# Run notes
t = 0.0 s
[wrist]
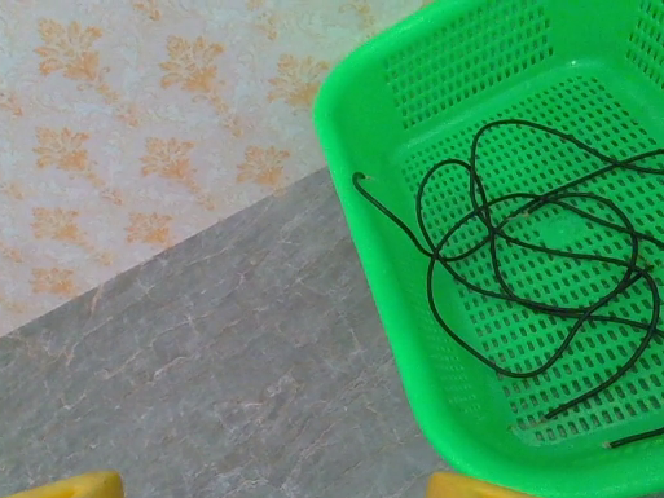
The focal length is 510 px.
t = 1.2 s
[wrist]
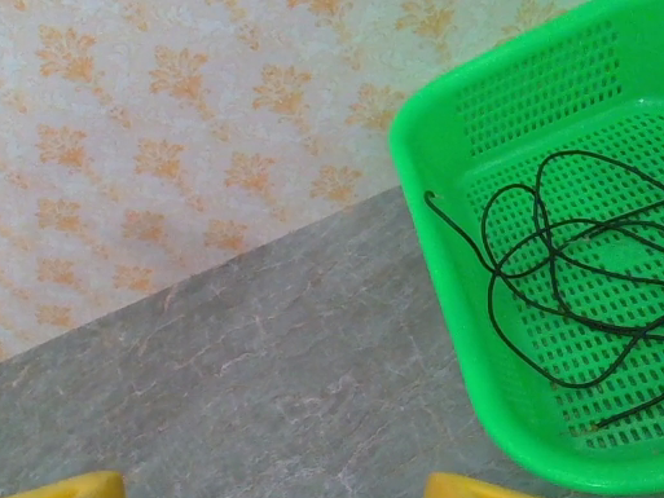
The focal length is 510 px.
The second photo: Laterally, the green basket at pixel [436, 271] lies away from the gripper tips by four inches right.
